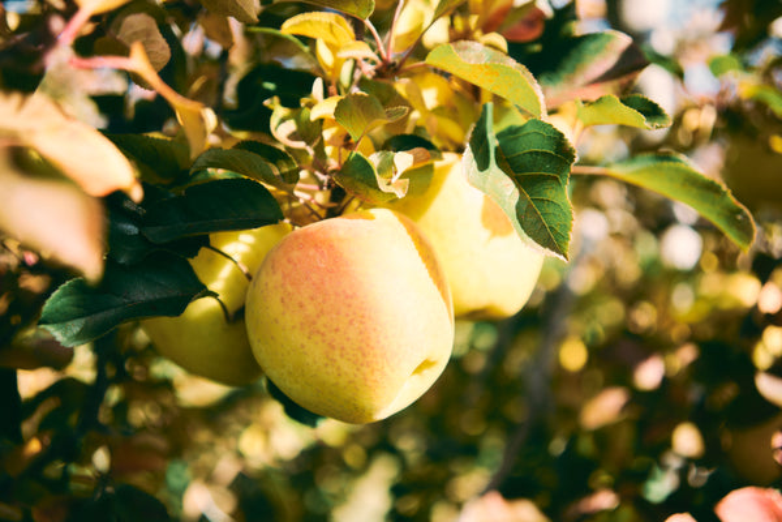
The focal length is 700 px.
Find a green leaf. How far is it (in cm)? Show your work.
Pixel: (120, 298)
Opposite edges: (41, 322), (196, 276)
Span in pixels = √((196 − 41)² + (322 − 276)²) = 162 px
True span ≈ 5.8 cm
Distance = focal length × true span ÷ span in pixels = 700 × 5.8 ÷ 162 = 25.1 cm
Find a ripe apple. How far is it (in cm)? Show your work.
Pixel: (352, 316)
Opposite edges: (323, 415), (383, 209)
Span in pixels = √((383 − 323)² + (415 − 209)²) = 215 px
True span ≈ 7.7 cm
Distance = focal length × true span ÷ span in pixels = 700 × 7.7 ÷ 215 = 25.1 cm
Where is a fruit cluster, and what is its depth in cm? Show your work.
Pixel: (355, 298)
Opposite edges: (163, 353), (542, 255)
Span in pixels = √((542 − 163)² + (353 − 255)²) = 391 px
True span ≈ 14.6 cm
Distance = focal length × true span ÷ span in pixels = 700 × 14.6 ÷ 391 = 26.1 cm
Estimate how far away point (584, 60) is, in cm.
32.4
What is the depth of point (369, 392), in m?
0.251
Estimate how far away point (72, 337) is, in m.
0.241
